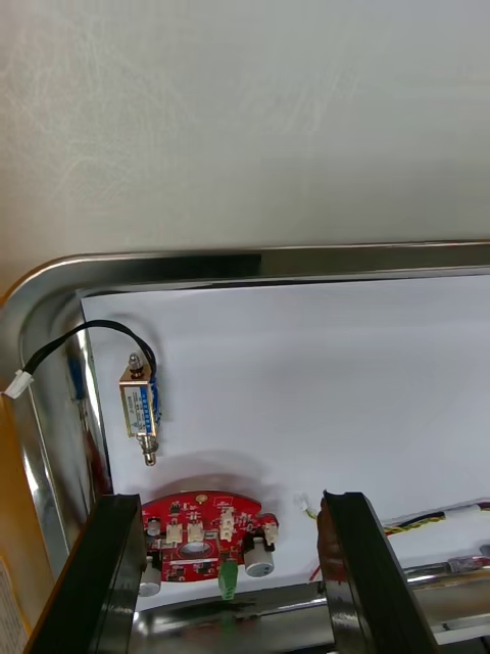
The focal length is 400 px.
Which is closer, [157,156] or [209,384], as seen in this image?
[157,156]

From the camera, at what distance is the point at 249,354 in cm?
19.5

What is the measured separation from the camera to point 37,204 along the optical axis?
0.159 metres

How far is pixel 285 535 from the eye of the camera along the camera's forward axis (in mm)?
246

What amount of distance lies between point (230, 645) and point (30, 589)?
12.4 centimetres

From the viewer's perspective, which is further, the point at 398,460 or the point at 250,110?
the point at 398,460

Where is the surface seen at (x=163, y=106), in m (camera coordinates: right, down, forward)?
(-0.027, -0.081, 0.153)

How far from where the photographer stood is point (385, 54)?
6.26 inches

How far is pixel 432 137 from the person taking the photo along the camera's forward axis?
0.174 meters

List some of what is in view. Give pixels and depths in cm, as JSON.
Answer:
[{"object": "tray", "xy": [306, 262], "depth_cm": 15.3}]

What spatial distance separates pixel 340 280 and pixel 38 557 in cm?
21.8

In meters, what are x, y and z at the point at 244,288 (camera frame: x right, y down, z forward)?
(0.004, -0.013, 0.183)

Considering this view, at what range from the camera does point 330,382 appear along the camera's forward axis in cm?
20.9

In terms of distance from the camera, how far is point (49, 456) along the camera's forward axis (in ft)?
0.557

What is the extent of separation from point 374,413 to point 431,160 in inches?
5.14

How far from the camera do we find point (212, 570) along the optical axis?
24.3cm

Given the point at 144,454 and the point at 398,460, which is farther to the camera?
the point at 398,460

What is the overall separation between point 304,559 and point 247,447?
0.342 ft
